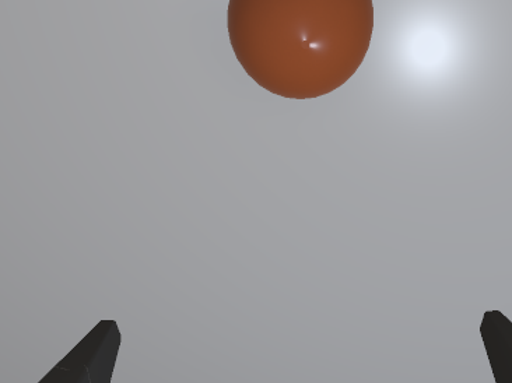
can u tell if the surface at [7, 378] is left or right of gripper Left, as far as I can tell.
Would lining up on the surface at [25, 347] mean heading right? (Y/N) N
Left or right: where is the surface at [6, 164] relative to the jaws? Looks like left.
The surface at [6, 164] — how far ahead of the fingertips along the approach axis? Roughly 16.7 centimeters.
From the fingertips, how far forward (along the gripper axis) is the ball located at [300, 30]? 10.8 centimeters in the pointing direction.
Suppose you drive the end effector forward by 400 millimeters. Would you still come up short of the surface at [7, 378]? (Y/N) N
